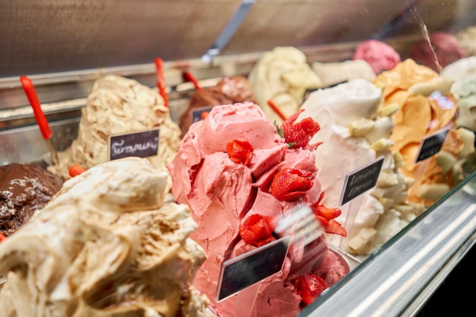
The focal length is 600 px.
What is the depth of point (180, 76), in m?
1.042
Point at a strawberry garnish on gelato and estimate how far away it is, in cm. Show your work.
Pixel: (328, 217)
Endpoints: (316, 201), (342, 236)
Size in the image = √((342 - 316)² + (236 - 201)²) = 44 px
True size ≈ 4.7 cm
Distance = focal length · true size / size in the image = 600 · 4.7 / 44 = 64.1 cm
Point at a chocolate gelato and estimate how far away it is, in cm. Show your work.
Pixel: (218, 97)
Endpoints: (180, 120), (247, 81)
Size in the image = √((247 - 180)² + (120 - 81)²) = 78 px
True size ≈ 13.2 cm
Distance = focal length · true size / size in the image = 600 · 13.2 / 78 = 101.5 cm
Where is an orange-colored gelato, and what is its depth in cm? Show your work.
Pixel: (420, 120)
Endpoints: (408, 59), (433, 202)
Size in the image = √((433 - 408)² + (202 - 59)²) = 145 px
True size ≈ 22.0 cm
Distance = focal length · true size / size in the image = 600 · 22.0 / 145 = 91.0 cm
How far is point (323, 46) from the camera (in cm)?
127.8
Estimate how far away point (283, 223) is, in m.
0.614
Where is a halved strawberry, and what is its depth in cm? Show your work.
Pixel: (299, 131)
Endpoints: (280, 126), (319, 142)
Size in the image = √((319 - 280)² + (142 - 126)²) = 42 px
True size ≈ 4.8 cm
Distance = focal length · true size / size in the image = 600 · 4.8 / 42 = 68.6 cm
